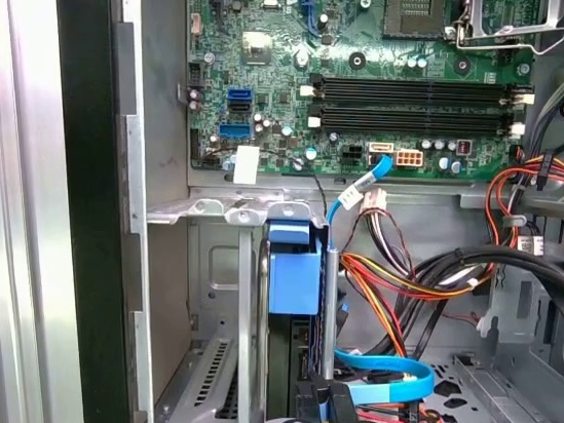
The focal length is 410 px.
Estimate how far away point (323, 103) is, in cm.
29.5
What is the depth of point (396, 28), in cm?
28.9
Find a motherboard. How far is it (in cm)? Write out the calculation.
Pixel: (332, 81)
Opposite edges: (187, 80), (530, 87)
Apparent size = sqrt((530 - 187)^2 + (87 - 80)^2) = 343 px
True size: about 24.5 cm
Depth = focal length * true size / apparent size = 410 * 24.5 / 343 = 29.3 cm
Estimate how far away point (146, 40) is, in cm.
22.2
